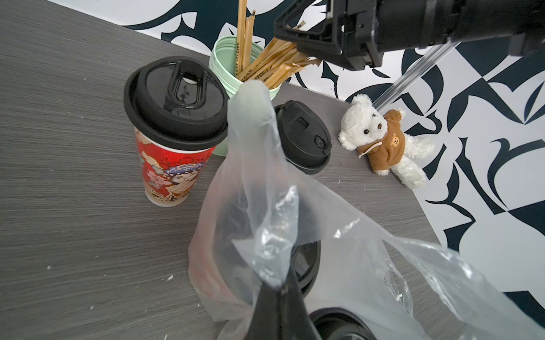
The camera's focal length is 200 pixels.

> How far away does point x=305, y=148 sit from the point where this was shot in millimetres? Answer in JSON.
{"answer_mm": 208}
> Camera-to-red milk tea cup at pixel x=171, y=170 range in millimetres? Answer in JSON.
{"answer_mm": 198}
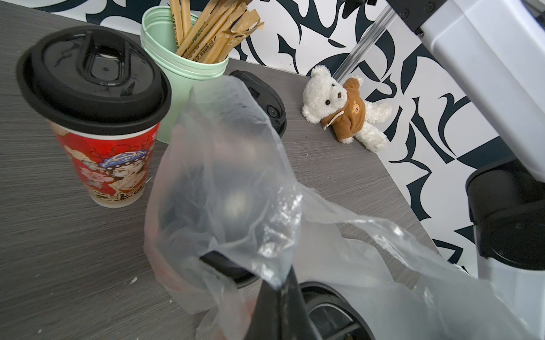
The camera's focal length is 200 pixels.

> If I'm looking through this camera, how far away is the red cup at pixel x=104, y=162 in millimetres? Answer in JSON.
{"answer_mm": 176}
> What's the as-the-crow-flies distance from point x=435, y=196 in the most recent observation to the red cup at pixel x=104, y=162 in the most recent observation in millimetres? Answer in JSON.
{"answer_mm": 800}
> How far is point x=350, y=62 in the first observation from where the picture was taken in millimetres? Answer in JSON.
{"answer_mm": 208}
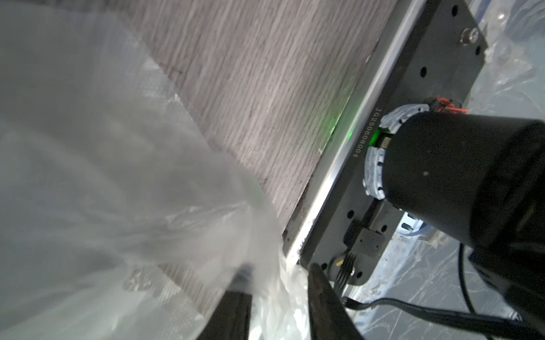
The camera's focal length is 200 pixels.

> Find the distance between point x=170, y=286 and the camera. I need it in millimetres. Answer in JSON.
{"answer_mm": 112}
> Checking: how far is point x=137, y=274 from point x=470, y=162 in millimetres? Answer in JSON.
{"answer_mm": 161}
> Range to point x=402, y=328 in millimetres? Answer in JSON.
{"answer_mm": 228}
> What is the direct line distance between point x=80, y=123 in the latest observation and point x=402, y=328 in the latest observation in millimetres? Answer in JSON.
{"answer_mm": 318}
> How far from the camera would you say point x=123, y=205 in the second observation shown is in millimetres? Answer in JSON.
{"answer_mm": 263}
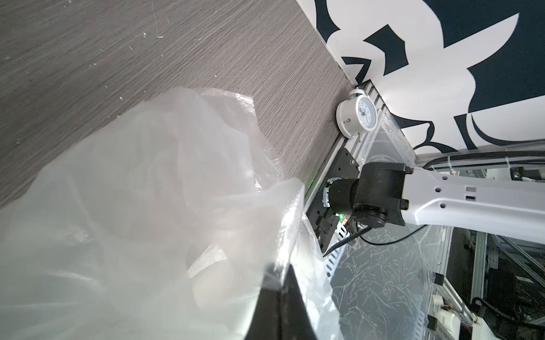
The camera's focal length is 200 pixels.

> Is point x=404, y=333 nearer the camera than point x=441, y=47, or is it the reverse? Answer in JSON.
{"answer": "point x=441, y=47"}
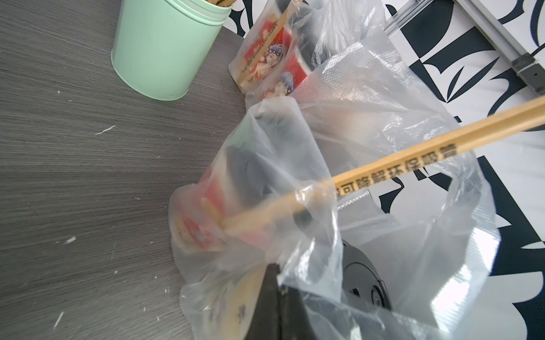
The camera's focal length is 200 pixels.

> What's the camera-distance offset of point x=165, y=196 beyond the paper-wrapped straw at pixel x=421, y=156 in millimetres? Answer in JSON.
{"answer_mm": 160}
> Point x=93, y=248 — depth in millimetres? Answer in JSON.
{"answer_mm": 194}
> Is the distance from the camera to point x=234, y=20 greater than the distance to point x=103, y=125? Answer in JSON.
{"answer": true}
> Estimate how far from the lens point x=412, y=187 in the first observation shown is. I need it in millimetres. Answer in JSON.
{"answer_mm": 623}
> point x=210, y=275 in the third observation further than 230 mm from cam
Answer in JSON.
{"answer": false}
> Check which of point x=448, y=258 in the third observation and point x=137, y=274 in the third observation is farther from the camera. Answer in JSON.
{"answer": "point x=448, y=258 in the third observation"}
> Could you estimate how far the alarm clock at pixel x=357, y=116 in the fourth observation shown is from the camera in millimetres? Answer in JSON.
{"answer_mm": 406}
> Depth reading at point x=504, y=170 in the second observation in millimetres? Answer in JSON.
{"answer_mm": 227}
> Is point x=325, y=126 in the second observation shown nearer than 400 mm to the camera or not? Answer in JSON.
{"answer": false}
